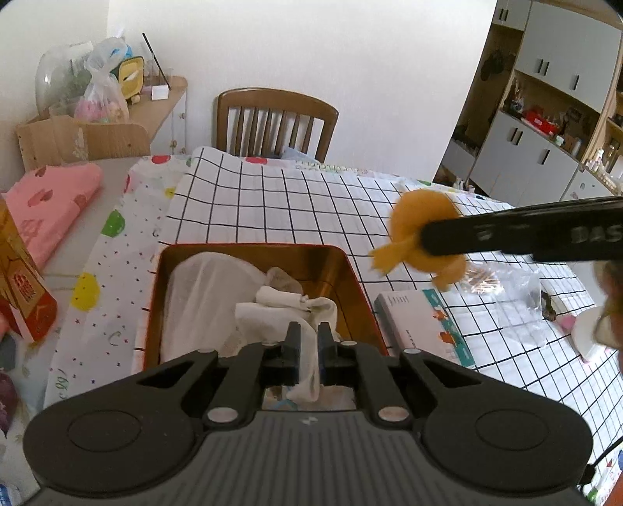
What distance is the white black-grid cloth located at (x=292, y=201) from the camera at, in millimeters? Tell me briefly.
452 mm from the camera.

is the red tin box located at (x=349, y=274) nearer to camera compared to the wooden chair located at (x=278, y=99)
Yes

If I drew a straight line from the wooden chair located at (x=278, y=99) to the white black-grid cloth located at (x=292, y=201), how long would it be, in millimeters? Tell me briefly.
Around 704 mm, point to point.

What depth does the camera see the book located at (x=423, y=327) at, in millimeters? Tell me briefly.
Roughly 292 mm from the viewpoint.

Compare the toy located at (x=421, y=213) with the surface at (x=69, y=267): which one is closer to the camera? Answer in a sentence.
The toy located at (x=421, y=213) is closest.

